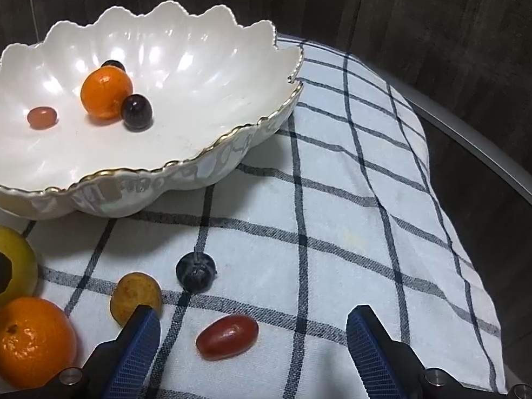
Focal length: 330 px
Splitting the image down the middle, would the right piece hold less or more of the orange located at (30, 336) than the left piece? less
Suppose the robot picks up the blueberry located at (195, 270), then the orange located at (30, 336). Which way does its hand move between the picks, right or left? left
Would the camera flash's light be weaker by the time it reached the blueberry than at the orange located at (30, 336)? yes
